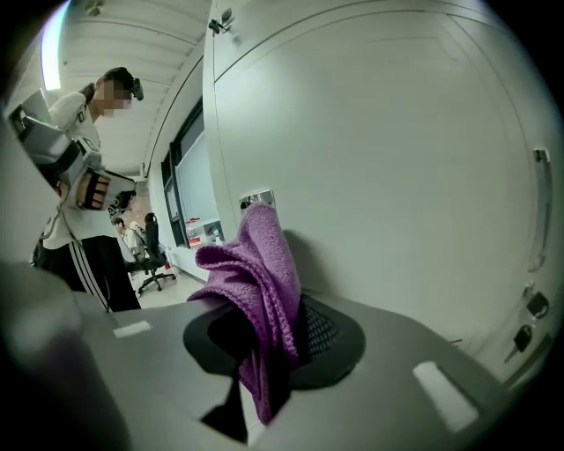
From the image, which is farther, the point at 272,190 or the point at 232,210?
the point at 232,210

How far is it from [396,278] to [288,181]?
11.5 centimetres

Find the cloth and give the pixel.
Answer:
(256,292)

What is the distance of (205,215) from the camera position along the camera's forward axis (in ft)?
6.228

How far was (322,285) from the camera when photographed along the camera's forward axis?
11.2cm

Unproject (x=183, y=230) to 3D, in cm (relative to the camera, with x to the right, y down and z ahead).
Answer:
(-214.9, 15.3, 254.3)

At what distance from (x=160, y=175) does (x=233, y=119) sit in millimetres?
3946

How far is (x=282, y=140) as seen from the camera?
0.328 feet

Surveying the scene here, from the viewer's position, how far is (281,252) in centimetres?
9.0

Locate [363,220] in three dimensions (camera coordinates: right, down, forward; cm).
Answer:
(5.7, -0.2, 8.4)

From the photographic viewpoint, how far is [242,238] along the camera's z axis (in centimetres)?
9.9

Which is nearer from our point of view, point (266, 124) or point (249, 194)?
point (266, 124)

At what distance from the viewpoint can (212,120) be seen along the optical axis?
0.136 m

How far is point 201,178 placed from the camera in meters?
1.762

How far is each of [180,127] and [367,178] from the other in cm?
305.4

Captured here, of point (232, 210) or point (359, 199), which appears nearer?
point (359, 199)

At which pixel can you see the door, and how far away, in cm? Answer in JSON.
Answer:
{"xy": [397, 177], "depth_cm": 6.7}

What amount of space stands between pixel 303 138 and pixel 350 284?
4.81 inches

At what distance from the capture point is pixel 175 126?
1.683m
